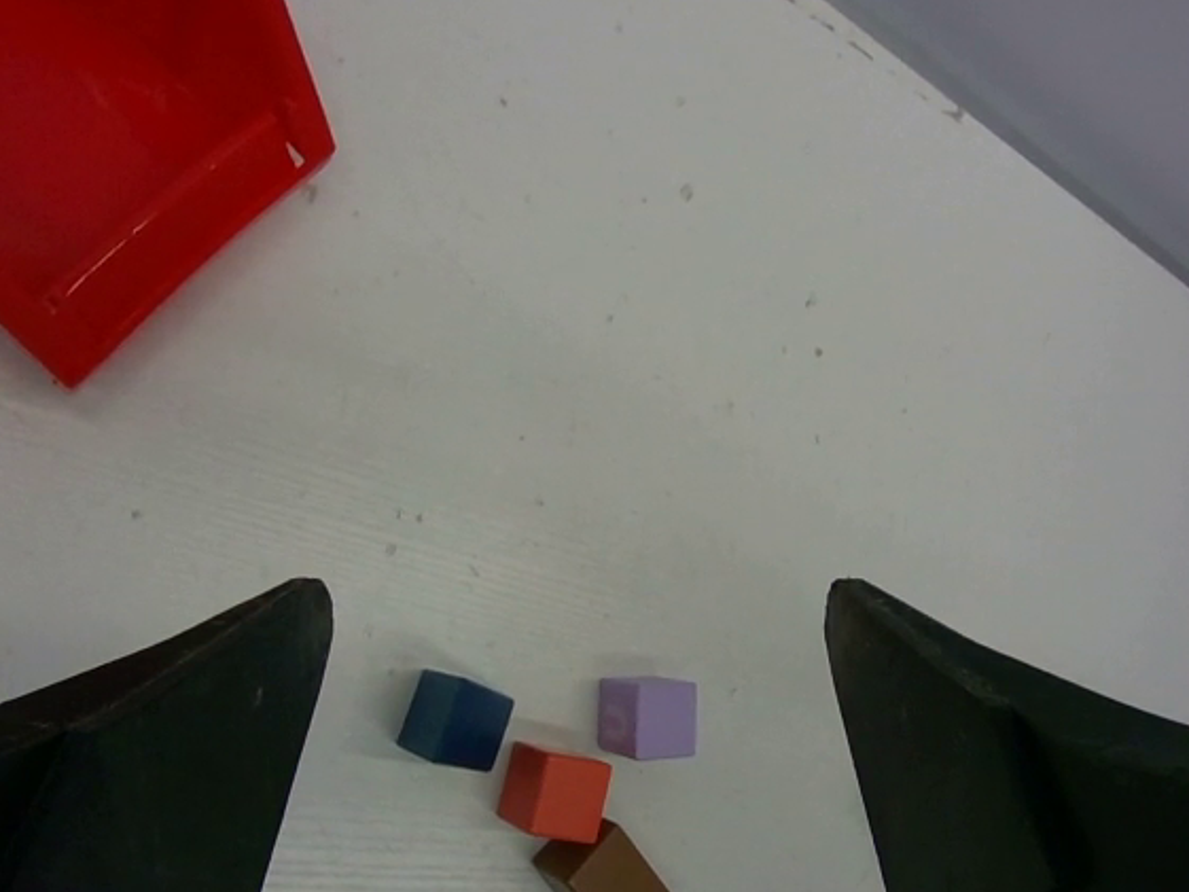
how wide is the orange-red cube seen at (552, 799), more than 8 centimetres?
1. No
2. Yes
1
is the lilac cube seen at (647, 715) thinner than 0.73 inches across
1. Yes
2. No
2
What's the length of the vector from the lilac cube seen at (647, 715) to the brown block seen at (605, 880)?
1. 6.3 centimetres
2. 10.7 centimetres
1
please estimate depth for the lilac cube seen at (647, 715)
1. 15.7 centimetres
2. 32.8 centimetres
2
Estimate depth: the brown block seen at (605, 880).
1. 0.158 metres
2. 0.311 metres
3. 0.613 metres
2
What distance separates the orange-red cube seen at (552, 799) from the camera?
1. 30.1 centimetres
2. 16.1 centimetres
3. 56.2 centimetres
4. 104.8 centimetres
1
